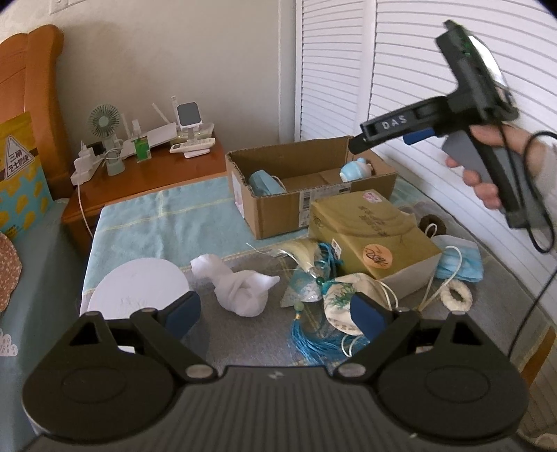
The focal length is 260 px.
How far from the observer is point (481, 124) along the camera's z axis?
0.474 feet

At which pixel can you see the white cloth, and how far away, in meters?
[240, 290], 0.242 meters

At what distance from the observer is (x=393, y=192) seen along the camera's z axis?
1.352 feet

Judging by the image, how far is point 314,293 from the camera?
0.236 meters

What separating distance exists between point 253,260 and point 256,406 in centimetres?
26.3

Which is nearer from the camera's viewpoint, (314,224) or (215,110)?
(314,224)

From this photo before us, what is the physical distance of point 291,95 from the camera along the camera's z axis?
0.913 m

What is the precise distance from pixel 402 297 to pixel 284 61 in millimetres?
923

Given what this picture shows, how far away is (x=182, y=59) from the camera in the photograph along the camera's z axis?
707 millimetres

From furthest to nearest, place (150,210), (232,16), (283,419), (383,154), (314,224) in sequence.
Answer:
(232,16)
(383,154)
(150,210)
(314,224)
(283,419)

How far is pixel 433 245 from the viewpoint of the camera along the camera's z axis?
237 millimetres

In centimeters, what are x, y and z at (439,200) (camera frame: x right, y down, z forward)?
(30.5, -6.3, 40.9)

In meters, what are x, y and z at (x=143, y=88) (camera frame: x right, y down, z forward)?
(-0.460, -0.509, 0.713)

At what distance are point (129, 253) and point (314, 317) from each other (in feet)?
0.845

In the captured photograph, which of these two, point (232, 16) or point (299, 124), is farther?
point (299, 124)

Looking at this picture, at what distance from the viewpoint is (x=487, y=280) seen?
0.853 feet

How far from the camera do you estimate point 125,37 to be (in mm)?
568

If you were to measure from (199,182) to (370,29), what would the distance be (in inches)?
19.40
